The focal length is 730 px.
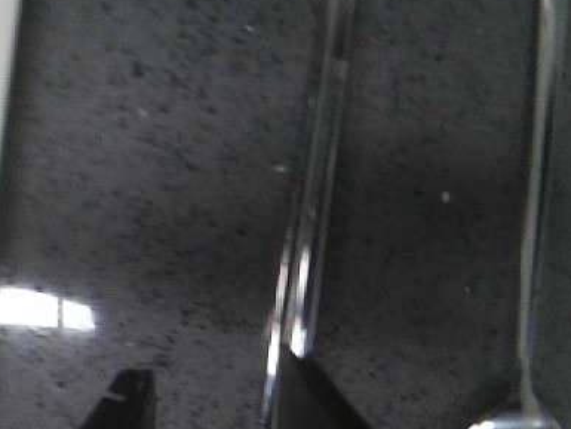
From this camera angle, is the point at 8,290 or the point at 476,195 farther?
the point at 476,195

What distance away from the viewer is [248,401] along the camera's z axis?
8.88 inches

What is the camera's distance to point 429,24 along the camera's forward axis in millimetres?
228

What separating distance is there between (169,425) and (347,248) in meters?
0.077

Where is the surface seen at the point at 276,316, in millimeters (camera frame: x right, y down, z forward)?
(-3, 31, 225)

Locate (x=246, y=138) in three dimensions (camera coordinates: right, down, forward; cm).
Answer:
(-1.2, -2.3, 21.9)

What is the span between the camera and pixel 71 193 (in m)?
0.210

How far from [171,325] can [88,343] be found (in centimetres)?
2.5

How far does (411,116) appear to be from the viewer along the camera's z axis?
0.752ft

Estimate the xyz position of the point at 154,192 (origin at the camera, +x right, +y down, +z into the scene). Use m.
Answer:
(-0.039, -0.007, 0.215)

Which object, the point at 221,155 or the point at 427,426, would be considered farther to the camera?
the point at 427,426

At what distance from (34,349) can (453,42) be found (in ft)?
0.513

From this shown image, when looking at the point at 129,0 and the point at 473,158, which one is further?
the point at 473,158

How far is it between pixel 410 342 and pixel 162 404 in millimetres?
80

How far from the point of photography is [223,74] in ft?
0.710

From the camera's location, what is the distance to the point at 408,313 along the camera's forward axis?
0.767ft

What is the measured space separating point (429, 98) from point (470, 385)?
0.299ft

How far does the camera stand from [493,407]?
0.242 meters

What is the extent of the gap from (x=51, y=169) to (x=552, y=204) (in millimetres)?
155

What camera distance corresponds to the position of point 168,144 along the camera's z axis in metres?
0.215

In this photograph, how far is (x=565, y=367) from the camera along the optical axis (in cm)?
24.6
